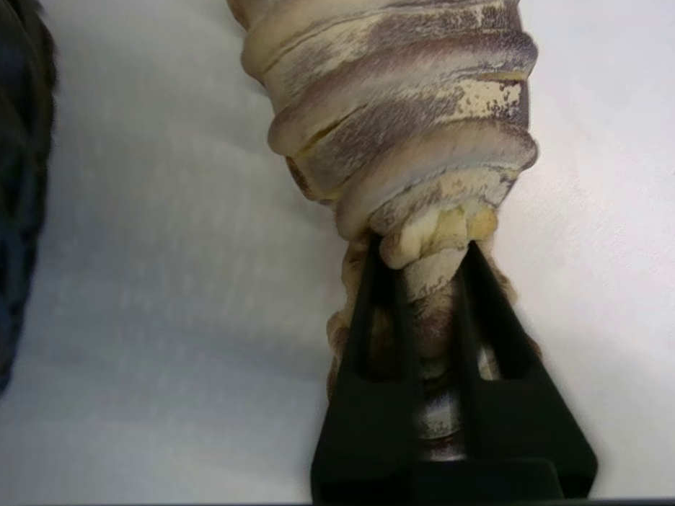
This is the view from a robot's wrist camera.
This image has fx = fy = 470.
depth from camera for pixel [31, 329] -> Estimated at 15.6cm.
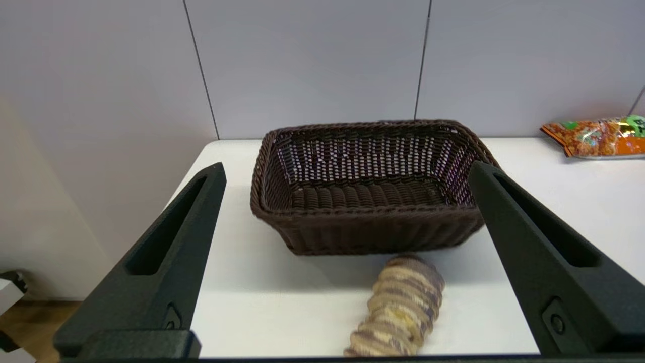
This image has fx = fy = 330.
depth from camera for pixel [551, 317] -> Estimated at 7.7cm.
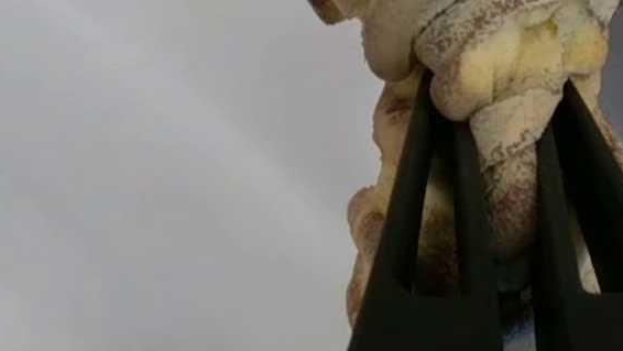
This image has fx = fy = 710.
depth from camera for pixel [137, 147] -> Estimated at 29.0cm.
